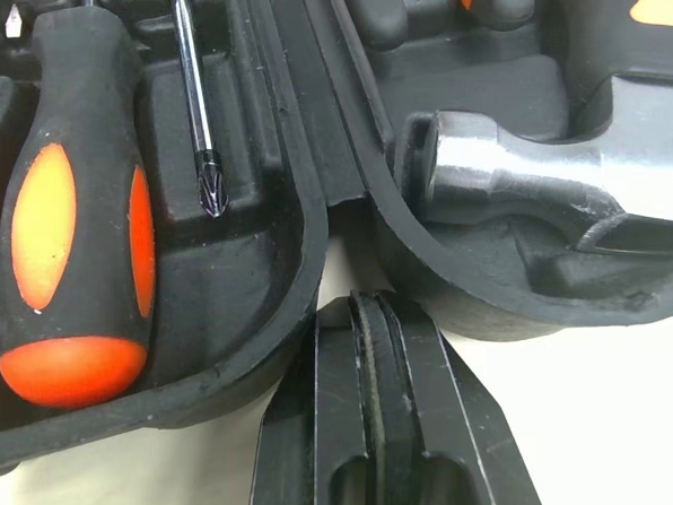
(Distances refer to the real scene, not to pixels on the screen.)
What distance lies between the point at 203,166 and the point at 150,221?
0.02m

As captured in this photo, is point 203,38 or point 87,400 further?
point 203,38

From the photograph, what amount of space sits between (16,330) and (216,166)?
0.05 meters

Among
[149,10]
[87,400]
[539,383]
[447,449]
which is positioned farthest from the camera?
[149,10]

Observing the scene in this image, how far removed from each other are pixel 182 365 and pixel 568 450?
8.2 cm

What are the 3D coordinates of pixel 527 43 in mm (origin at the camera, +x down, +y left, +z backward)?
(-58, -53, -124)

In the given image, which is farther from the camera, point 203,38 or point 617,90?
point 203,38

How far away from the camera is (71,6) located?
12.1 cm

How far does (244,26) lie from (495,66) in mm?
66

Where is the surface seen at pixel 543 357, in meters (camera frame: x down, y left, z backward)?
(0.024, -0.048, -0.101)

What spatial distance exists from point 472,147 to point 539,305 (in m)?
0.03

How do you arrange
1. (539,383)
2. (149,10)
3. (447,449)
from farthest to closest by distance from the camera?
1. (149,10)
2. (539,383)
3. (447,449)

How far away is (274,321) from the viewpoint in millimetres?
67

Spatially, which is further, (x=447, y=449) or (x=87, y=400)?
(x=87, y=400)

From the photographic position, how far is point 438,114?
0.09m

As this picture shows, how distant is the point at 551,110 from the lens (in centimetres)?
10.8

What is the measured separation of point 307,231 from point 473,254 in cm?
4.2

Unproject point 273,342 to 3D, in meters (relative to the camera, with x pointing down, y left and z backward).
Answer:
(0.013, 0.009, -0.065)

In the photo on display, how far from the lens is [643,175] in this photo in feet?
0.28

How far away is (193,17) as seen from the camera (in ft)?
0.40

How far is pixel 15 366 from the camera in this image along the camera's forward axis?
7.3 cm

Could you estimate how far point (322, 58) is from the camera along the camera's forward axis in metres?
0.11

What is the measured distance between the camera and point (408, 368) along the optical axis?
6.7 centimetres
